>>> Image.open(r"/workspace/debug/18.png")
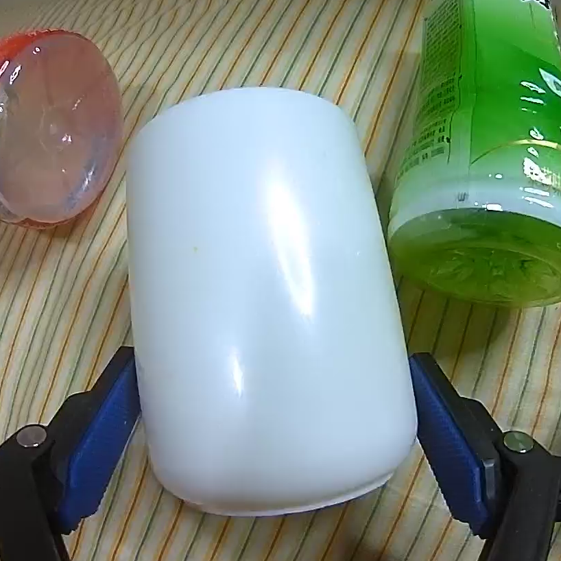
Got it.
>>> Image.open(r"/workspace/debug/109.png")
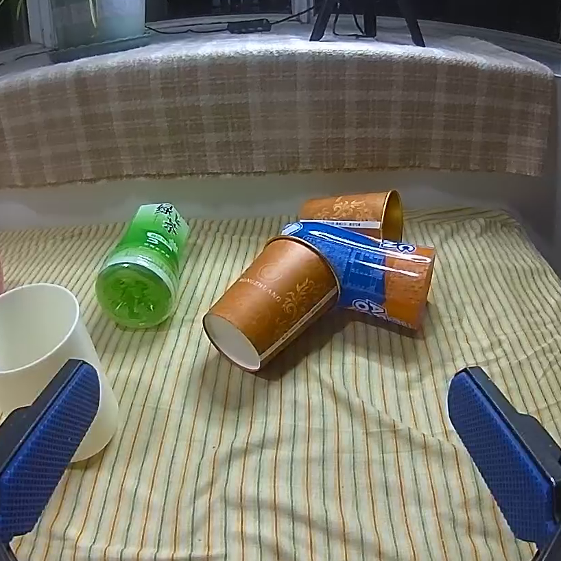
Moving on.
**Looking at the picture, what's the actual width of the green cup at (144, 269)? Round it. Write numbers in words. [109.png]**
Two inches

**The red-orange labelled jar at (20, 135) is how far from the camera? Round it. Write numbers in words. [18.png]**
Five inches

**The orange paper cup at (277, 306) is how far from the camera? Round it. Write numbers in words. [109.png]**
Eleven inches

